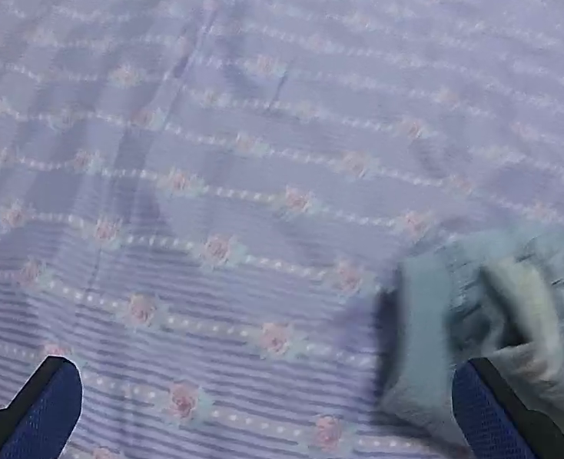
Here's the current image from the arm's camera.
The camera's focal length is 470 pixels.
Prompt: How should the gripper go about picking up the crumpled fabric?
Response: Pinch a raised fold of it gently and lift slowly, taking care not to grab the sheet underneath.

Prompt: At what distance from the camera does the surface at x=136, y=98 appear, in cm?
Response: Roughly 38.1 cm

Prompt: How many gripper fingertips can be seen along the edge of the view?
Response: Two

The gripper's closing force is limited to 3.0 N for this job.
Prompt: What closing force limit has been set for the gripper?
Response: The closing force limit is 3.0 N.

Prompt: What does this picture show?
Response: A crumpled blue-green piece of fabric lies on a lavender sheet with stripes and small flowers, with two dark gripper tips at the bottom corners.

